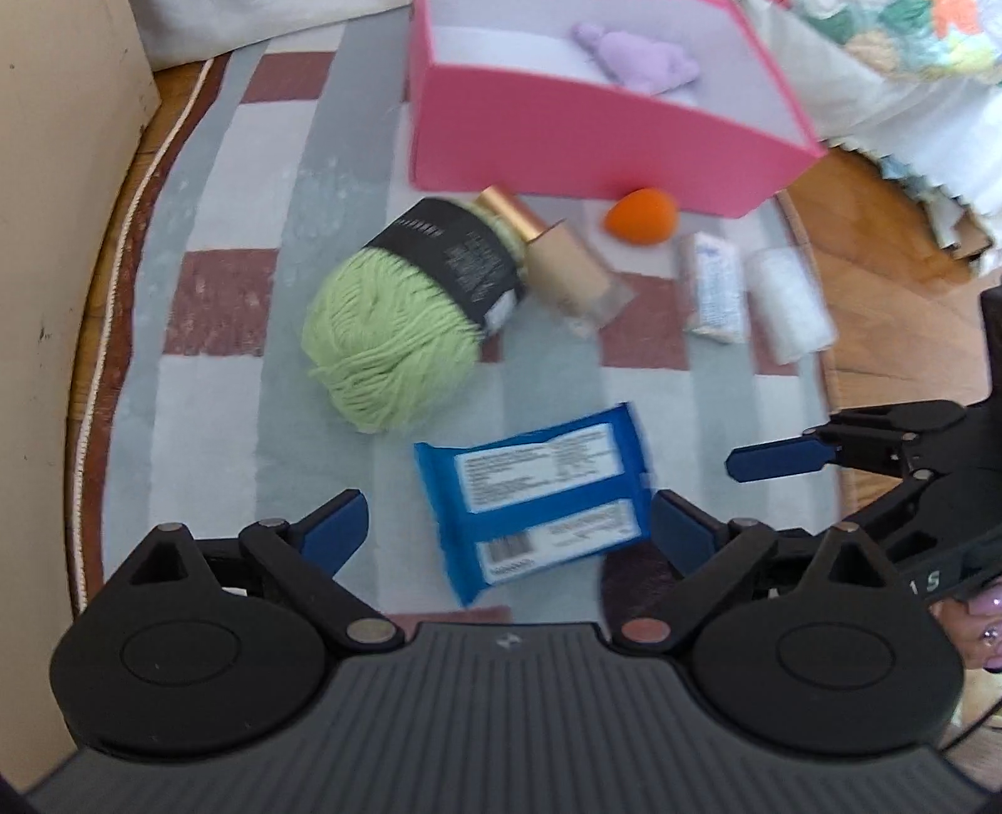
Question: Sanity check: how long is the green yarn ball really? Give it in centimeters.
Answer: around 11.5 centimetres

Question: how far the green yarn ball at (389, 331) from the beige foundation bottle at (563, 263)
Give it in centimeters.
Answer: around 11.9 centimetres

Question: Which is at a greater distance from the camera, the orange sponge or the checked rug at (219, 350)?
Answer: the orange sponge

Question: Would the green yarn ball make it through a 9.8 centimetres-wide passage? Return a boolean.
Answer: true

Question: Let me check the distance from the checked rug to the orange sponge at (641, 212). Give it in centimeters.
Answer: around 27.5 centimetres

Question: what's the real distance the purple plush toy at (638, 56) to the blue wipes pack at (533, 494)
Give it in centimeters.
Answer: around 37.1 centimetres

